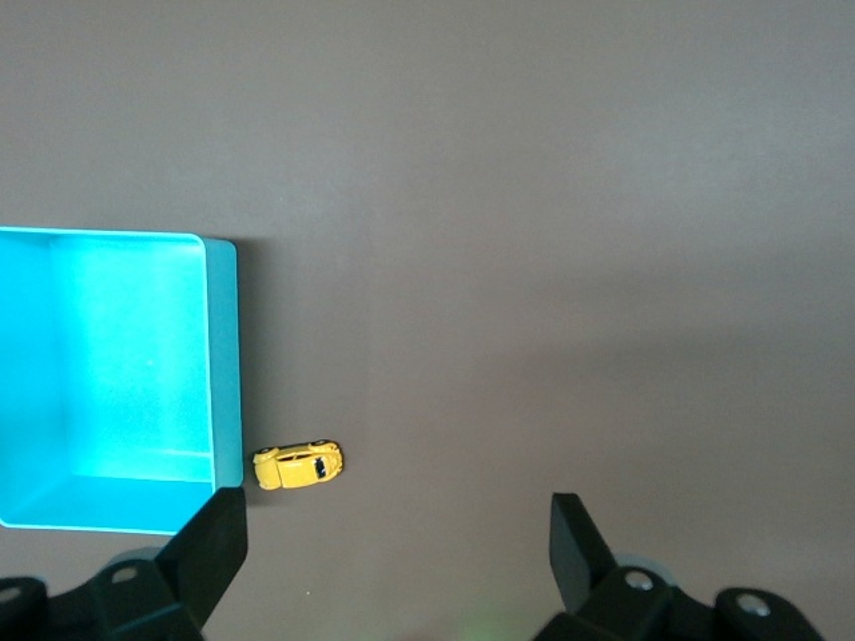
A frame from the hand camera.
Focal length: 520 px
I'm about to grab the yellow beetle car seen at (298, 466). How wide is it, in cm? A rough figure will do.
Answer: approximately 5 cm
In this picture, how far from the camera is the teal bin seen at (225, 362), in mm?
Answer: approximately 563 mm
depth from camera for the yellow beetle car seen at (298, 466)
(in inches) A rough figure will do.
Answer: approximately 24 in
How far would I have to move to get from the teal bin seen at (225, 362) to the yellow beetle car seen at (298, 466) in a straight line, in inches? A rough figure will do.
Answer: approximately 6 in
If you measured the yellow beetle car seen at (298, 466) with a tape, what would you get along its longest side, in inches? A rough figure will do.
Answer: approximately 4 in
